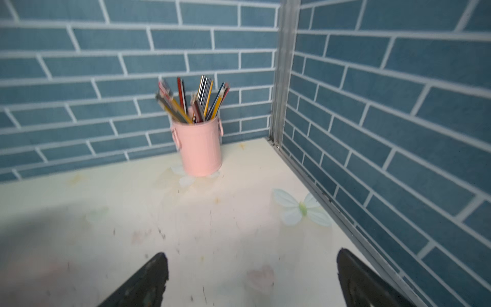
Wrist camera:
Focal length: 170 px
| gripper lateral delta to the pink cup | left: 9.9 centimeters |
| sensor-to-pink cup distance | 34.5 centimeters |
